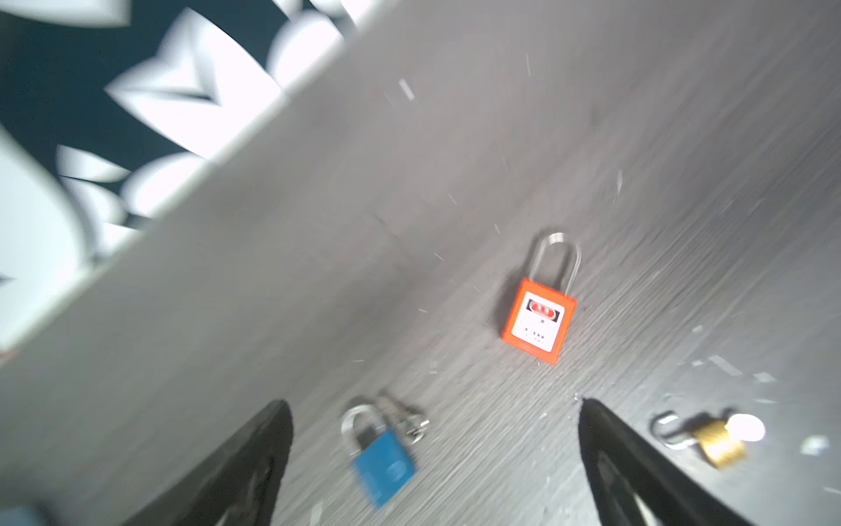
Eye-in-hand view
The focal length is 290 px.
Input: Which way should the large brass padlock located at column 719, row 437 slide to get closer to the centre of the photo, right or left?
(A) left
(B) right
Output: A
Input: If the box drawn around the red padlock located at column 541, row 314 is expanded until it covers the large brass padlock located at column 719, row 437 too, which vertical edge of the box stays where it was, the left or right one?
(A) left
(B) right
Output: A
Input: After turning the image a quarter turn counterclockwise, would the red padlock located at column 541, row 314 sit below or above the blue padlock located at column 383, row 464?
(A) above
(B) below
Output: A
